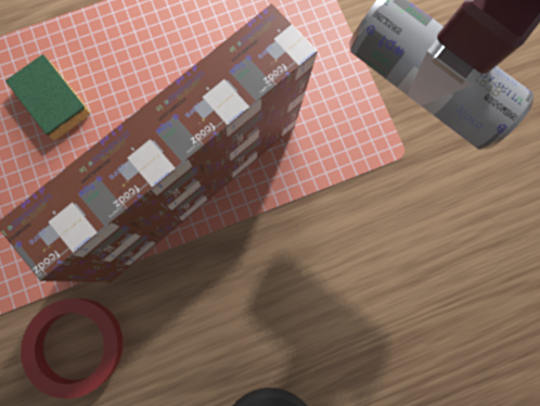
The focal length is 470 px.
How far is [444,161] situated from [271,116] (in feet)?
0.83

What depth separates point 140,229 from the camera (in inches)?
17.44

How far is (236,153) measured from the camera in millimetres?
477

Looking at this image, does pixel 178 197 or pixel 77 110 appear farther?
pixel 77 110

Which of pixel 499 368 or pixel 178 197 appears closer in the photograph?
pixel 178 197

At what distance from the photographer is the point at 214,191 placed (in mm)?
546

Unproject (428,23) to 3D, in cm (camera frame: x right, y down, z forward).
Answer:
(11.4, -12.9, 34.2)

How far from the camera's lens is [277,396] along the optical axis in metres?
0.50

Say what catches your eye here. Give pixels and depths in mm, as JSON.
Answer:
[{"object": "sponge", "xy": [48, 97], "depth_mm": 548}, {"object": "box", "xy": [166, 156], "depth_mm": 373}, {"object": "can", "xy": [400, 56], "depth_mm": 344}]

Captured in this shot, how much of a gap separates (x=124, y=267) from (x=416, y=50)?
375mm

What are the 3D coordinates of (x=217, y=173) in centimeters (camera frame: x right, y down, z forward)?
(-5.5, -3.1, 48.4)

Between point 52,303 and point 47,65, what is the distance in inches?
11.07

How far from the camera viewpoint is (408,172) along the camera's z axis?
58.4 cm

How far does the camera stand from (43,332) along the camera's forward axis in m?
0.52

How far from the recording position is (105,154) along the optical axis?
0.37 meters

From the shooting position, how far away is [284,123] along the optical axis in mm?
524

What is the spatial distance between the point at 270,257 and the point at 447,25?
0.36 metres
